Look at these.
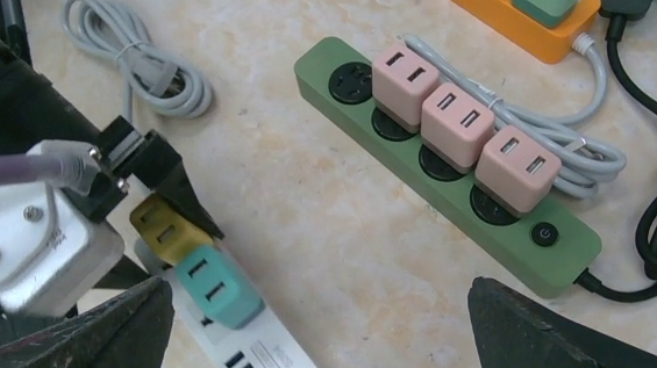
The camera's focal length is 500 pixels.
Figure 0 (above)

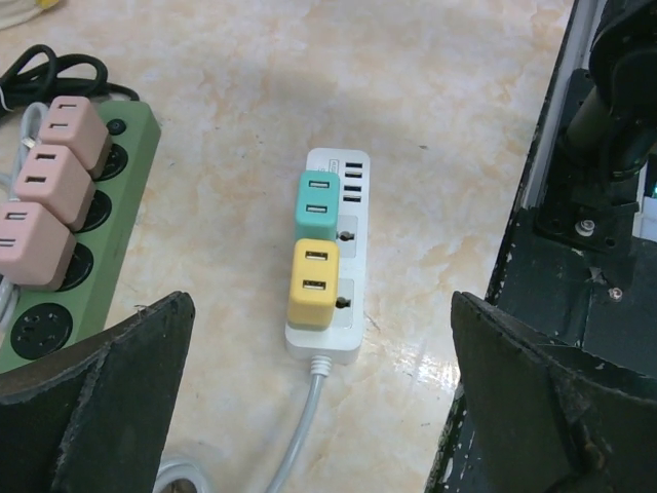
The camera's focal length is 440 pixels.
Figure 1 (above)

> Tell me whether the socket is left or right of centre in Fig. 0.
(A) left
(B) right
(B)
